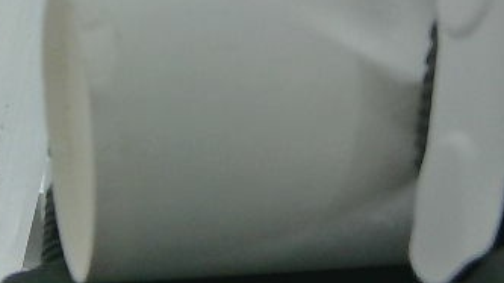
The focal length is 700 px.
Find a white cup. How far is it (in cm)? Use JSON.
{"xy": [230, 99], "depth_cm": 10.5}
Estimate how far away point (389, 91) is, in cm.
10.3
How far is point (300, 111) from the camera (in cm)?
10.5
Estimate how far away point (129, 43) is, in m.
0.109
